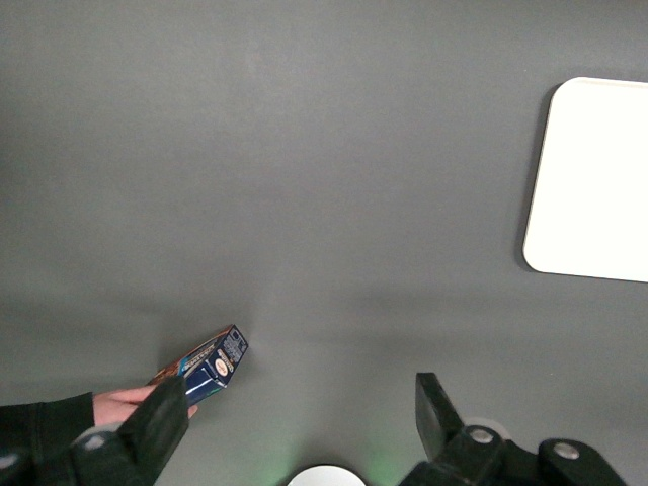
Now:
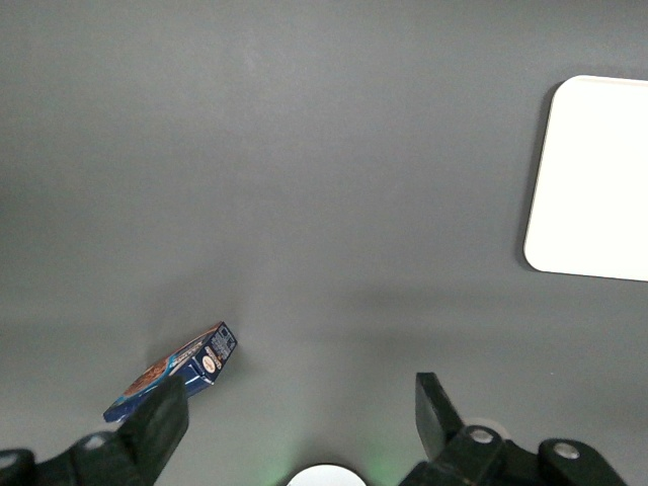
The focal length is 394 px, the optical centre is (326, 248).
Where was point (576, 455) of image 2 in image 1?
on the gripper
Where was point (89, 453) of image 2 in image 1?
on the gripper
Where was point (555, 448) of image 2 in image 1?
on the gripper
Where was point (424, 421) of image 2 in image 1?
on the gripper
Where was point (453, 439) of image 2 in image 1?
on the gripper
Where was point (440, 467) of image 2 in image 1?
on the gripper
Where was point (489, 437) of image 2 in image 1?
on the gripper
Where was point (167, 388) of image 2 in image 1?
on the gripper
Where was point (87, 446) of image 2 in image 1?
on the gripper
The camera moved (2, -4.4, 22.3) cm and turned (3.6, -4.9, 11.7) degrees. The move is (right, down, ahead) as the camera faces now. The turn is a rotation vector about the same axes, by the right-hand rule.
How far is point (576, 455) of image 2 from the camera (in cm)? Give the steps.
Same point in image 1: it moves with the camera, so can't triangulate
Depth by eye ≈ 9.2 cm
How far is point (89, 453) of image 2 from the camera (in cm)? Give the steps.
Same point in image 1: it moves with the camera, so can't triangulate
Depth by eye ≈ 10.1 cm
